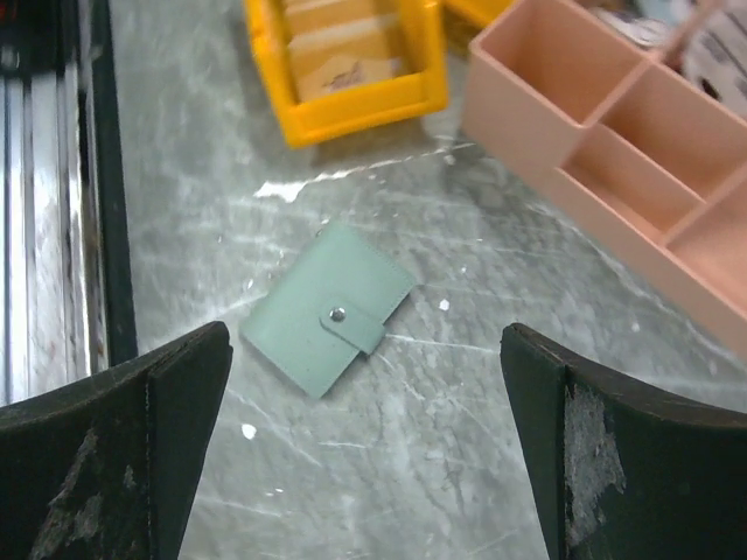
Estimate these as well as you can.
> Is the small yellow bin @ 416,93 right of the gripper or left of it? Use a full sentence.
In this image, the small yellow bin @ 416,93 sits on the gripper's right.
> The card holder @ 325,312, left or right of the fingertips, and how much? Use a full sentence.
The off-center distance of the card holder @ 325,312 from the gripper centerline is 0.036 metres to the left.
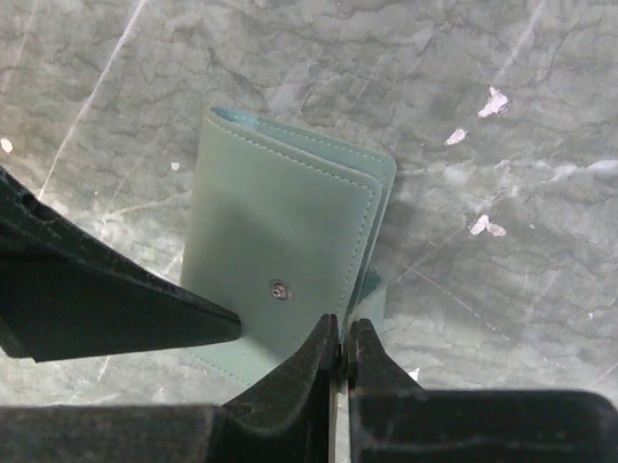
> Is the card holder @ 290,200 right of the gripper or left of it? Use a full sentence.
In this image, the card holder @ 290,200 sits on the gripper's left.
